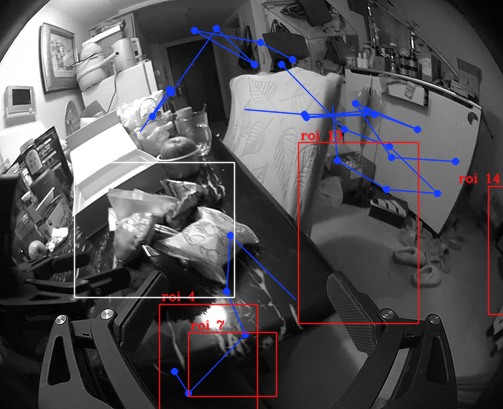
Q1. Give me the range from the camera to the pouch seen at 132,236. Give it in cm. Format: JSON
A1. {"estimate_cm": 17.1}

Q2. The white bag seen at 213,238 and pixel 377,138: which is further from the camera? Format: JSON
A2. {"estimate": "pixel 377,138"}

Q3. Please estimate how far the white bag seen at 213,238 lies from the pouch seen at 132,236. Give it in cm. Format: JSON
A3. {"estimate_cm": 8.5}

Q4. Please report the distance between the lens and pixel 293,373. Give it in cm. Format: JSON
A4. {"estimate_cm": 62.8}

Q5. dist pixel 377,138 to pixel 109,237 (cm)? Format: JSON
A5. {"estimate_cm": 166.6}

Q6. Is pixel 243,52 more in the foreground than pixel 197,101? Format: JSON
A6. {"estimate": true}

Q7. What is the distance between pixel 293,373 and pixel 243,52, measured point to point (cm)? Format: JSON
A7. {"estimate_cm": 287.9}

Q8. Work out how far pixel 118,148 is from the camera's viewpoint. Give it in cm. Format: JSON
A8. {"estimate_cm": 47.8}

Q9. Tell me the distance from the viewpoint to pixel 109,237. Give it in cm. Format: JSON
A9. {"estimate_cm": 28.7}

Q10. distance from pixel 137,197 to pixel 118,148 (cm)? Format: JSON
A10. {"estimate_cm": 40.4}

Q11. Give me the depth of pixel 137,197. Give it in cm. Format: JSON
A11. {"estimate_cm": 22.4}

